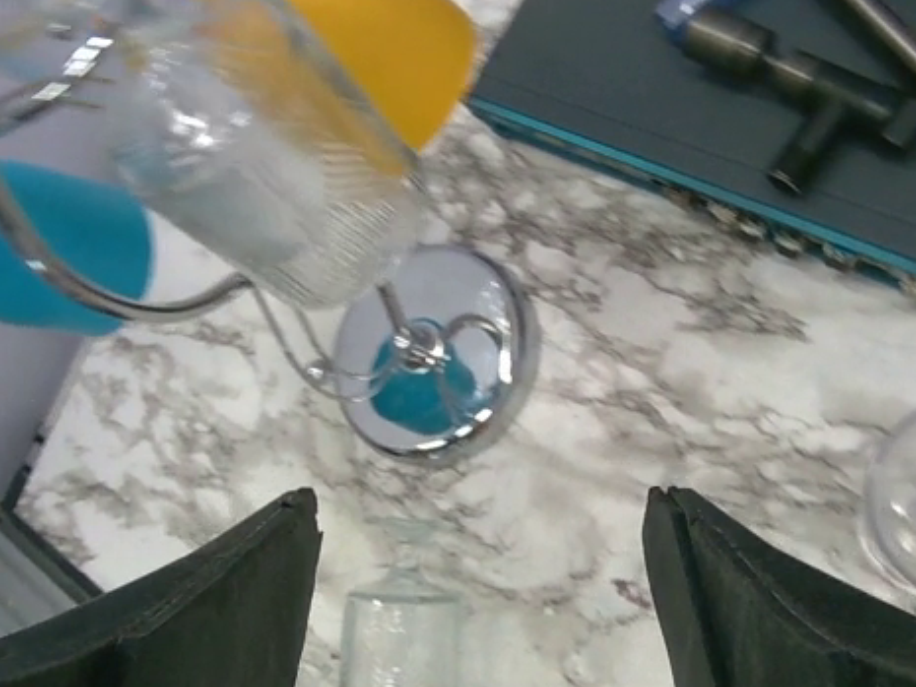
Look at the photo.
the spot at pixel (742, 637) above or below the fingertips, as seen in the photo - Below
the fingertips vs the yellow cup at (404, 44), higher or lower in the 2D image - Lower
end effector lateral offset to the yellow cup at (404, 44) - Left: 3.6 centimetres
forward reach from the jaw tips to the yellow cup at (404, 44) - 21.4 centimetres
